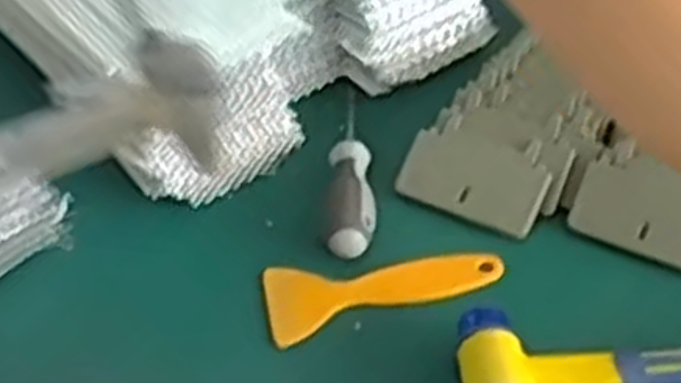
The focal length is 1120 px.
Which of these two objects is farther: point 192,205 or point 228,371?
point 192,205

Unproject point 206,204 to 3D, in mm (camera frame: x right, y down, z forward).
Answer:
(-80, 8, 674)

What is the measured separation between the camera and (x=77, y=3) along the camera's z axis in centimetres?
71.3

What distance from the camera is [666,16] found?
206 millimetres

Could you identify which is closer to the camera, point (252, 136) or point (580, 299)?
point (580, 299)

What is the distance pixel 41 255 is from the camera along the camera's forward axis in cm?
63.8

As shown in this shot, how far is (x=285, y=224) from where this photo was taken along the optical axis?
0.654 meters

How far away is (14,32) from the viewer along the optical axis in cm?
75.3

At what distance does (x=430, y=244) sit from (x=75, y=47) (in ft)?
0.793

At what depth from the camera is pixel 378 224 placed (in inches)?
25.60

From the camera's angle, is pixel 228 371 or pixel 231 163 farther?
pixel 231 163

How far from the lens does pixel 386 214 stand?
65.1cm

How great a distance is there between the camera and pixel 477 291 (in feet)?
1.999

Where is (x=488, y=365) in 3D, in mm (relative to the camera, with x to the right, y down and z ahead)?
(71, 84, 541)

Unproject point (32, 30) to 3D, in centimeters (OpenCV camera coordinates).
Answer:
(-19.8, -10.3, 72.4)

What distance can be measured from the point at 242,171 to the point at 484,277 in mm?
170

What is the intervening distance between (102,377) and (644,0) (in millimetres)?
439

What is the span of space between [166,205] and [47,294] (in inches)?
3.59

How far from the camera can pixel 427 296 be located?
0.606 m

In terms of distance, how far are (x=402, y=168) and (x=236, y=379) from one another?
0.163 meters

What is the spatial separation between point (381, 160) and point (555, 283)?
0.422 ft
